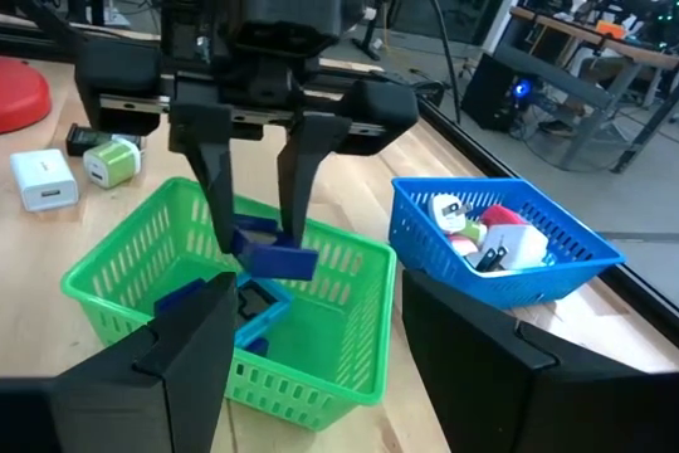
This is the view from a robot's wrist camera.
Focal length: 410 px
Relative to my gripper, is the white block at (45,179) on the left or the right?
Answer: left
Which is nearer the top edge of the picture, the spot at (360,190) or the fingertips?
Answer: the spot at (360,190)
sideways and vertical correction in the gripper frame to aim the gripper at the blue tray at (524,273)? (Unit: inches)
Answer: right: 5.8 inches / down: 2.8 inches
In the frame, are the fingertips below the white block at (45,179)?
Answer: yes
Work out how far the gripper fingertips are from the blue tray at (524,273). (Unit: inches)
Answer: ~8.7 inches
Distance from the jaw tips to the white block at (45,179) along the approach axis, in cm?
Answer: ~19.1 centimeters
